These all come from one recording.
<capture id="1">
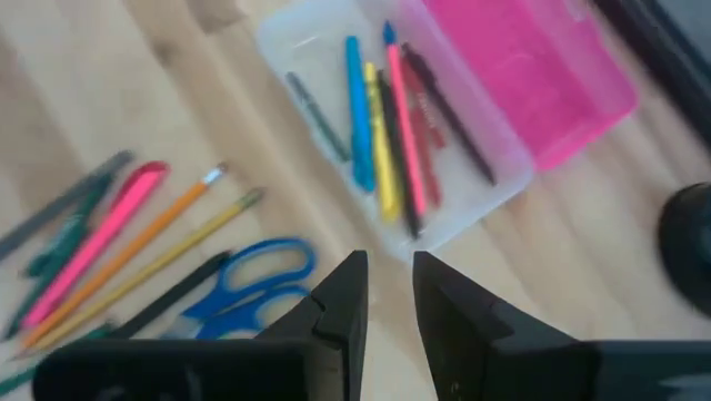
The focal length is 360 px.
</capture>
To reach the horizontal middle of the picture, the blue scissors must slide right.
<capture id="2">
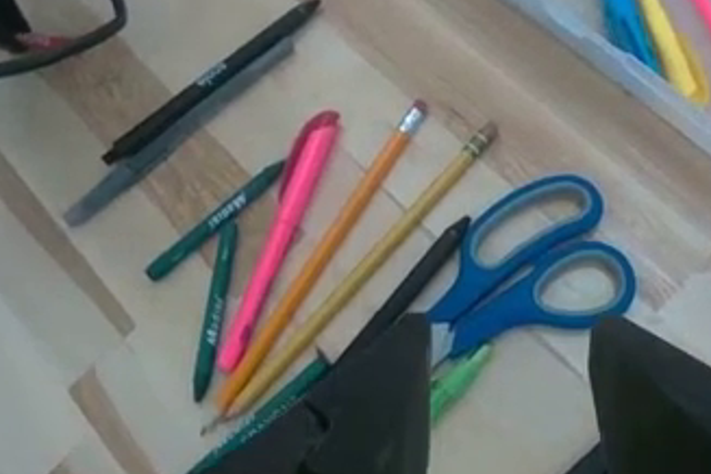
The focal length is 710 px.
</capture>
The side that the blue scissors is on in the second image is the right.
